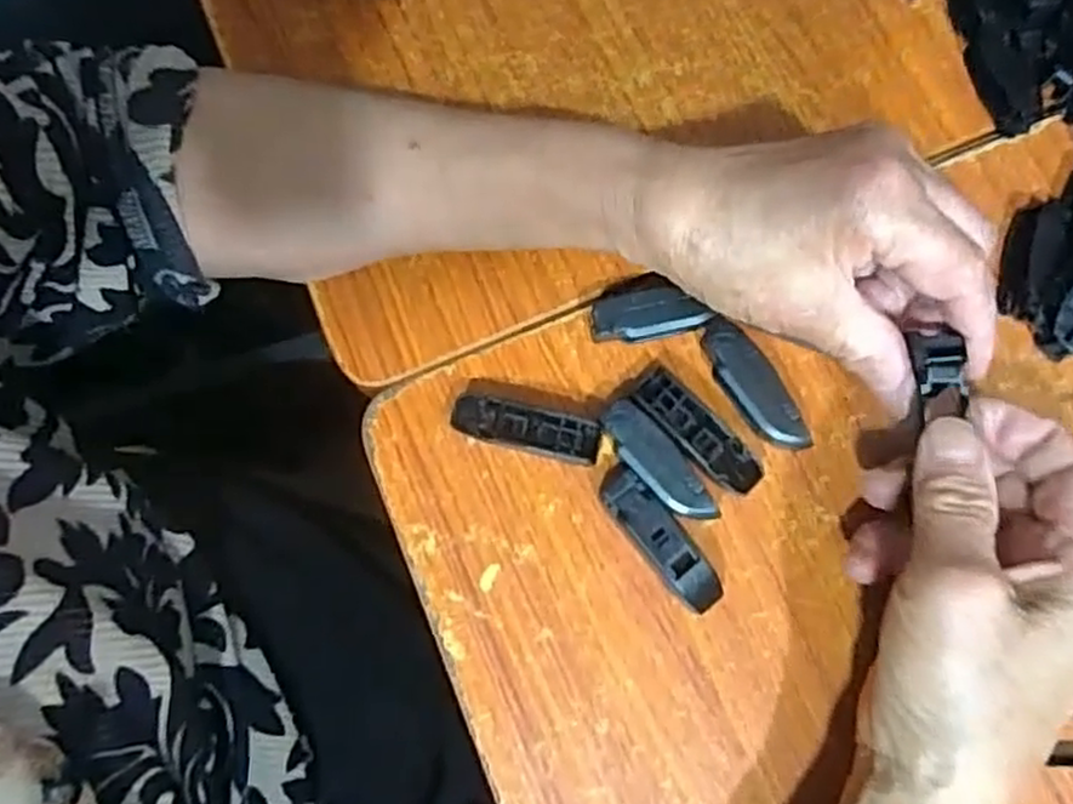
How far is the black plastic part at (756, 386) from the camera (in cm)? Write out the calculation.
Edge pixels: (709, 323), (803, 450)
Actual span ≈ 6.0 cm
Apparent span = √((803 - 709)² + (450 - 323)²) = 158 px
Focal length ≈ 850 px
Distance from the camera = focal length · actual span / apparent span = 850 · 6.0 / 158 = 32.3 cm
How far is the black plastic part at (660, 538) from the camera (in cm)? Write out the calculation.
Edge pixels: (607, 471), (713, 607)
Actual span ≈ 6.3 cm
Apparent span = √((713 - 607)² + (607 - 471)²) = 172 px
Distance from the camera = focal length · actual span / apparent span = 850 · 6.3 / 172 = 31.1 cm
